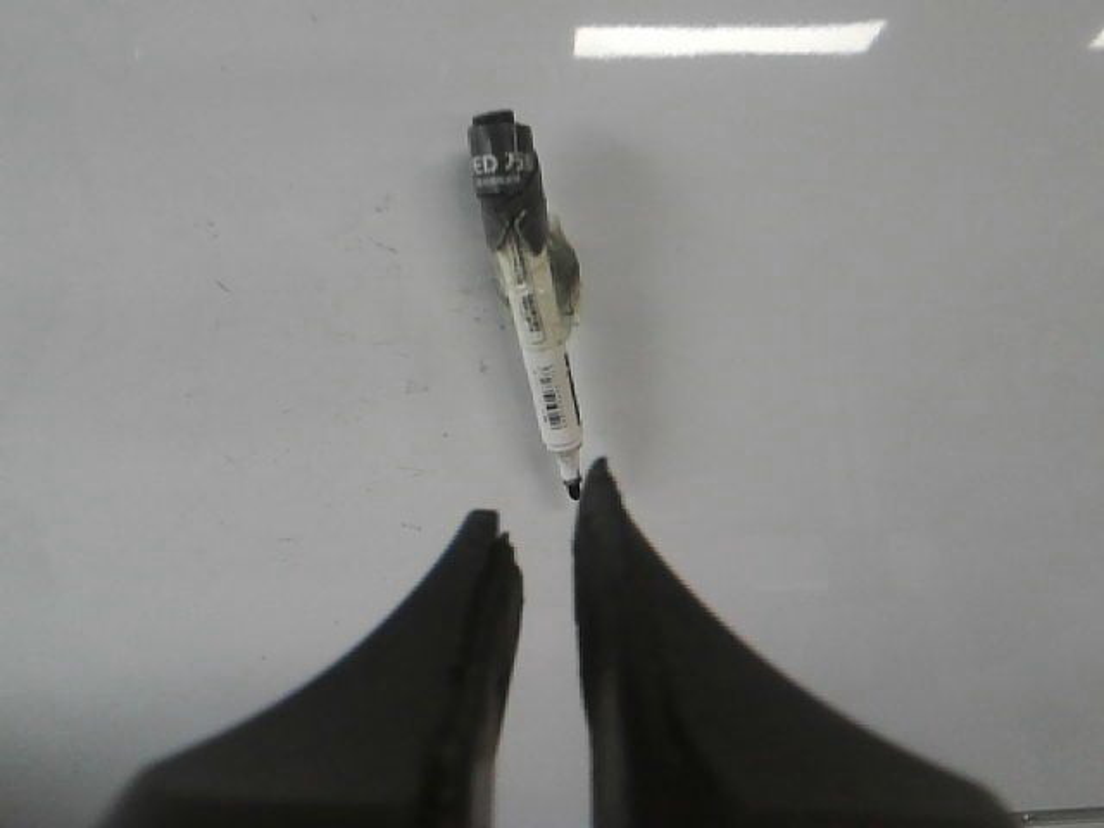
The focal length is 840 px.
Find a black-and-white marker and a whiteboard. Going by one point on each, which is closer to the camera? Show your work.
Black-and-white marker: pixel (539, 311), depth ~ 27.0 cm
Whiteboard: pixel (863, 344), depth ~ 30.5 cm
Comparison: 27.0 < 30.5
Answer: black-and-white marker
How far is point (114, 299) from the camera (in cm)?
28.8
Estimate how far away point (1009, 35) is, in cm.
27.2
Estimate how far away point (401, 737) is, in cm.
6.5
